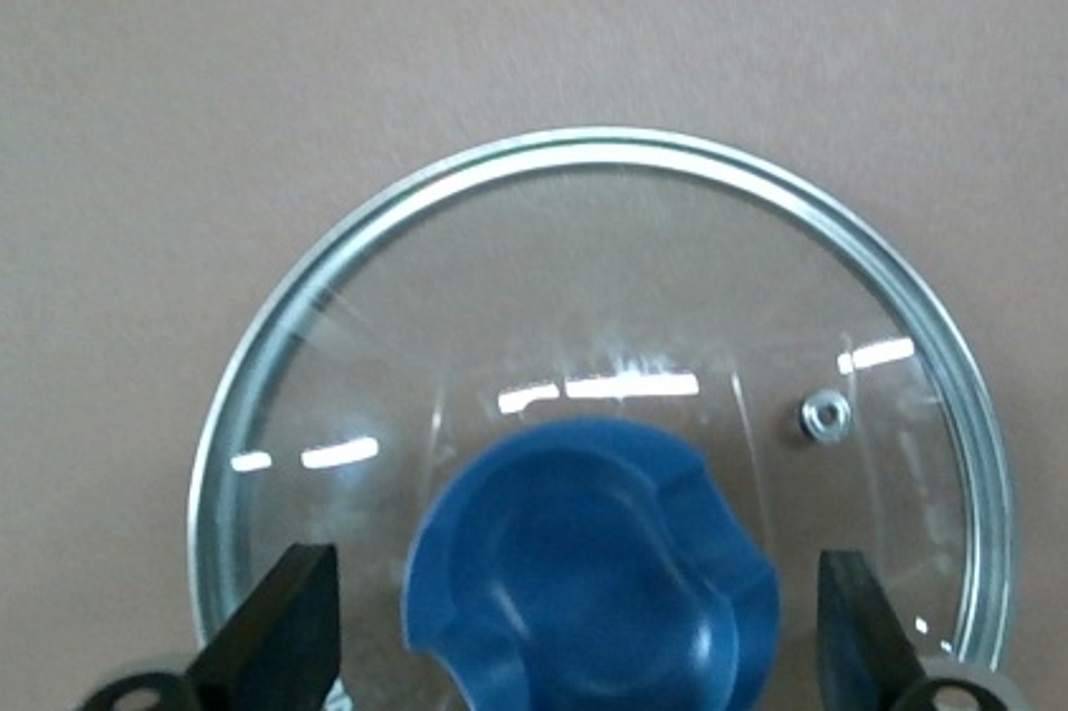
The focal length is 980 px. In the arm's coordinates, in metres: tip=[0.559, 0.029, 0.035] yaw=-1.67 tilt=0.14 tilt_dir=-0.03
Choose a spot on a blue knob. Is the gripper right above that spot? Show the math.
Blue knob: at (596, 603)
Going straight down, the gripper lands at: (579, 581)
Error right in the picture ≈ 0.003 m
Error up in the picture ≈ -0.002 m
Picture right, in the arm's axes = (cos(yaw), sin(yaw)) = (cos(-1.67), sin(-1.67)) = (-0.099, -0.995)
Picture up, in the arm's axes = (-sin(yaw), cos(yaw)) = (0.995, -0.099)
Move = error right × picture right + error up × picture up = 0.003 × (-0.099, -0.995) + (-0.002) × (0.995, -0.099) = (-0.002, -0.003) m
Goal = tip + move = (0.559, 0.029) + (-0.002, -0.003) = (0.557, 0.026) m
Length of the move = √((-0.002)² + (-0.003)²) = 0.004 m
Lined up (within 0.02 m)? 0.004 < 0.02, so yes
